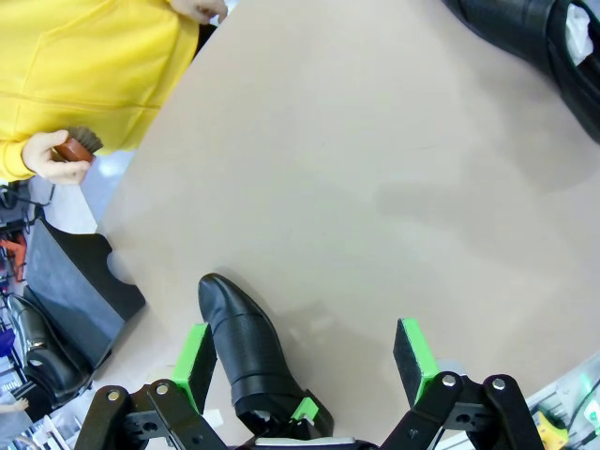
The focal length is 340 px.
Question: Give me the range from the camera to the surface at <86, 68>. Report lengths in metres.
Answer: 0.418 m or so.

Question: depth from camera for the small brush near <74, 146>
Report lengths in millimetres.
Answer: It's about 392 mm away.

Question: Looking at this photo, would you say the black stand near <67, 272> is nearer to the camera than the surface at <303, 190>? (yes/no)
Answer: No

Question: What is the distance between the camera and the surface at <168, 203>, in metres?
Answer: Estimated at 0.468 m.

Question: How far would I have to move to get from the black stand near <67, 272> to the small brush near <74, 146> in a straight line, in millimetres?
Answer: It comes to 227 mm.

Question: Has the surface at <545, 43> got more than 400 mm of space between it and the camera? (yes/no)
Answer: No

